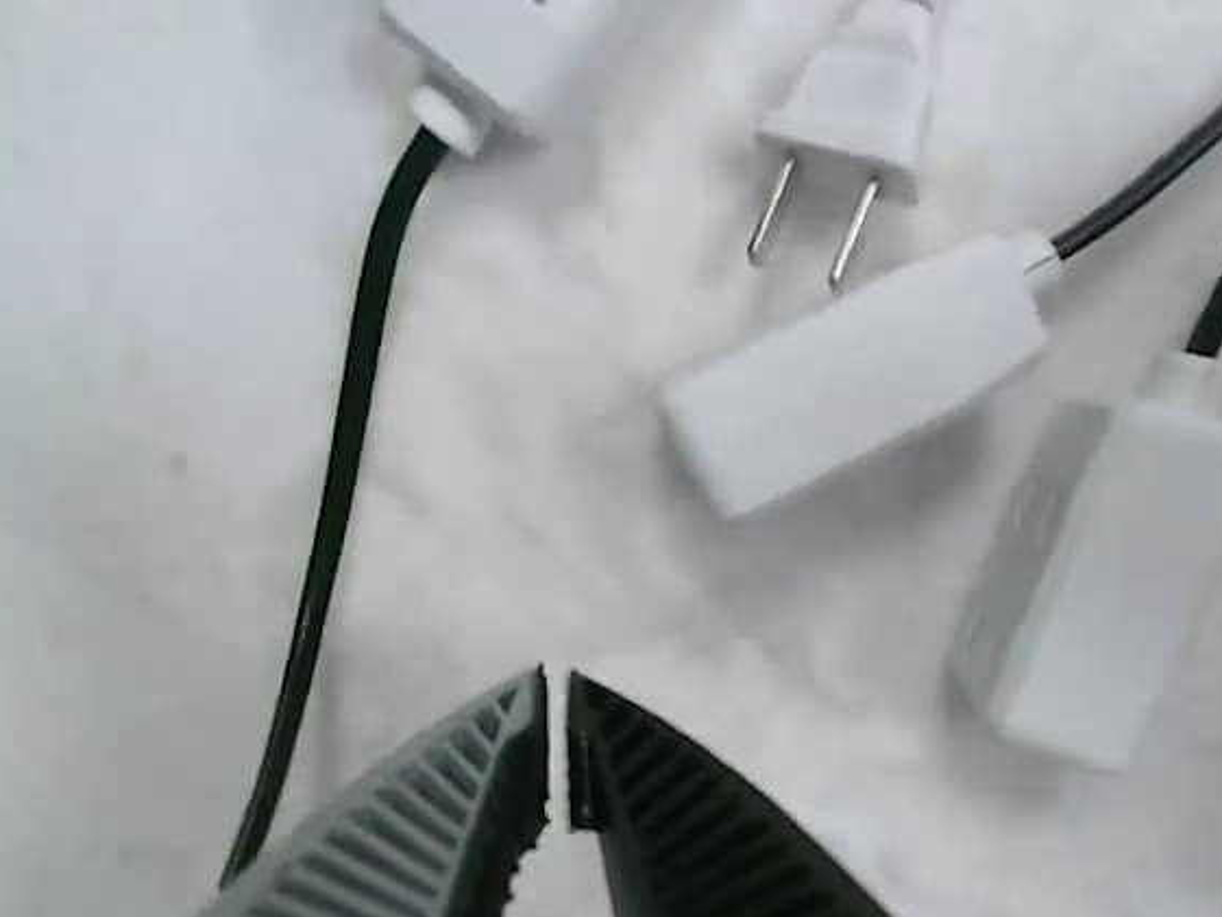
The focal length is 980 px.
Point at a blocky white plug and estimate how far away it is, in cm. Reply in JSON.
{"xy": [1111, 543], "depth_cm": 12.6}
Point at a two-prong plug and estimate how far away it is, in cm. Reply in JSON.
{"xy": [850, 127], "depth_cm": 13.4}
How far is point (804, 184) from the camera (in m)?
0.15
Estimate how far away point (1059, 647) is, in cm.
13.0
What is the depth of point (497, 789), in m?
0.10
